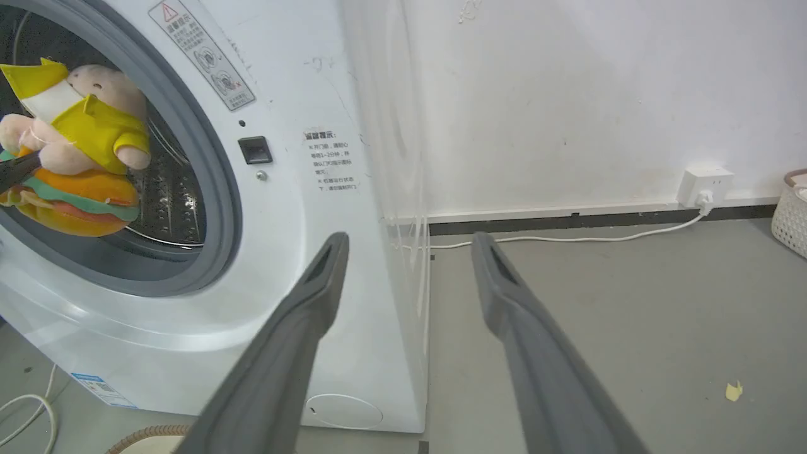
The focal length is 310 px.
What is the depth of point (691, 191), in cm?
73.0
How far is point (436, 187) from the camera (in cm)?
82.3
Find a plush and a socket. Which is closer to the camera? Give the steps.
Plush: pixel (85, 131), depth ≈ 25.6 cm
Socket: pixel (713, 178), depth ≈ 70.9 cm
Compare the depths: 25.6 < 70.9
Closer to the camera: plush
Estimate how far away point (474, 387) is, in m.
0.538
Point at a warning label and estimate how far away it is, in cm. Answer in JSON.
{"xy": [191, 32], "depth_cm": 20.4}
